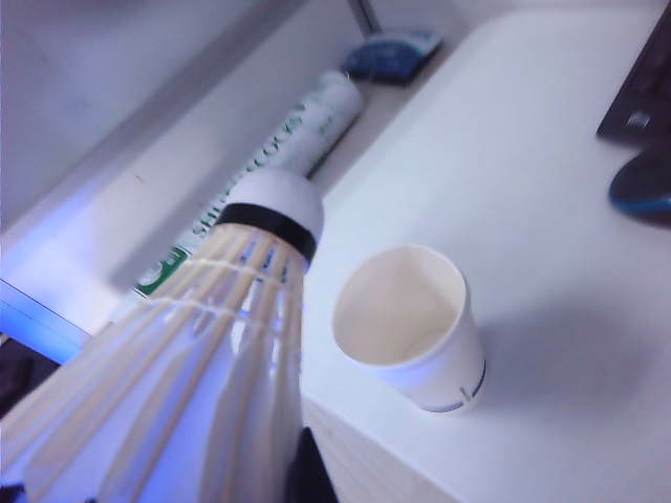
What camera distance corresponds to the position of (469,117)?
0.453 metres

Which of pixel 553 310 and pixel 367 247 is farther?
pixel 367 247

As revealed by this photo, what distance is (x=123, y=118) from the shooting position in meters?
0.556

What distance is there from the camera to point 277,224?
0.121 metres

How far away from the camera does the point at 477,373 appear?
0.873 feet

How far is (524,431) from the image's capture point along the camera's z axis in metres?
0.262

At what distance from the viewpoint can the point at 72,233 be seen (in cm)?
54.3

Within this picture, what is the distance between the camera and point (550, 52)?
0.460 metres

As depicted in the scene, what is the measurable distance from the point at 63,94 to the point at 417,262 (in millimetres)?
454

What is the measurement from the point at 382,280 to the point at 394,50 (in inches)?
19.56

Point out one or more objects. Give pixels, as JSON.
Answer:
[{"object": "badminton", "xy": [215, 351]}]

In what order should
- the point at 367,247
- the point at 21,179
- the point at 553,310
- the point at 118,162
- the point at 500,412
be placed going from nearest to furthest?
the point at 500,412 → the point at 553,310 → the point at 367,247 → the point at 21,179 → the point at 118,162

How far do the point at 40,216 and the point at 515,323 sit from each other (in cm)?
49.0

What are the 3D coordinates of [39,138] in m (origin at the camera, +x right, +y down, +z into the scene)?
(-0.319, -0.117, 0.505)

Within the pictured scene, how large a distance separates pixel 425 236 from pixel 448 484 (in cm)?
18.5

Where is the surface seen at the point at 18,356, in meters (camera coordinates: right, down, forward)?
(-0.428, 0.142, 0.634)

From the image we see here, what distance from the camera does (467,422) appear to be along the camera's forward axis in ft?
0.916

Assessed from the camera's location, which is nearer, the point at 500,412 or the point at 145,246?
the point at 500,412
